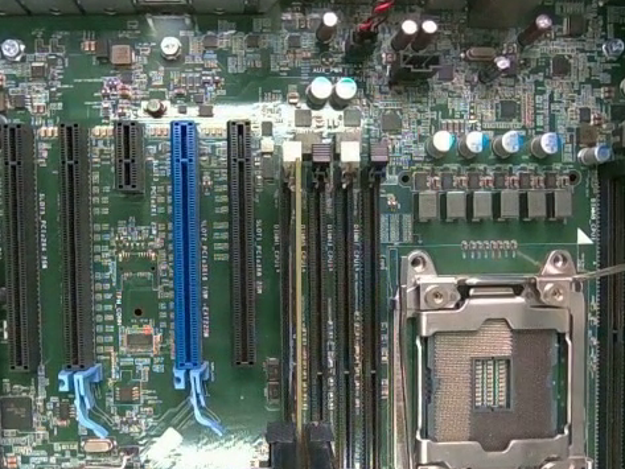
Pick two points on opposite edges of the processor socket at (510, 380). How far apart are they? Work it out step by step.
Physical span ≈ 7.6 cm
Edge pixels: (394, 380), (584, 380)
Apparent span = 584 - 394 = 190 px
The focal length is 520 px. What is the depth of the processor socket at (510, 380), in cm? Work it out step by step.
Depth = focal length * physical span / apparent span = 520 * 7.6 / 190 = 20.8 cm
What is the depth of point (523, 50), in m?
0.202
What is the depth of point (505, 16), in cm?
19.0
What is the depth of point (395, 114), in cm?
20.0
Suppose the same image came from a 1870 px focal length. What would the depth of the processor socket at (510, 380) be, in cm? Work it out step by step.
Depth = focal length * physical span / apparent span = 1870 * 7.6 / 190 = 74.8 cm
